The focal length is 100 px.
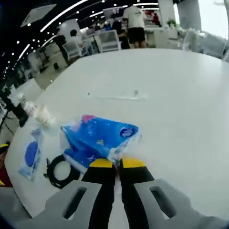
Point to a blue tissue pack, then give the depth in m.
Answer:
[100,141], 0.125 m

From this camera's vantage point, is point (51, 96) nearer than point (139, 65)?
No

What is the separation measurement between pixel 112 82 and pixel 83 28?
338.9 centimetres

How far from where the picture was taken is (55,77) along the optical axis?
3.184m

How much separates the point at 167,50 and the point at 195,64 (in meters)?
0.271

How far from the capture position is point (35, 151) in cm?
28.0

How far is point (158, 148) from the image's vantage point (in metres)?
0.204

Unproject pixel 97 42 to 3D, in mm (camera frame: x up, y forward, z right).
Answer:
(2447, 2792, -613)

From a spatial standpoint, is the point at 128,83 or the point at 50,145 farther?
the point at 128,83

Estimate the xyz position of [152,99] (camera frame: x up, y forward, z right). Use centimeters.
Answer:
(4.9, 30.1, 11.9)

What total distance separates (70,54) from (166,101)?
2950 mm

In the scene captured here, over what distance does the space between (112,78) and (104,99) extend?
139mm

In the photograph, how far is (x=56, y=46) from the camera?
3297mm

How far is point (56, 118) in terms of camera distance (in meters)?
0.369

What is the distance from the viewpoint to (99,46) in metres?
2.894

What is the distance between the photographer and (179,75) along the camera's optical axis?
13.48 inches

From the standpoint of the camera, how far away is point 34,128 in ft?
1.238
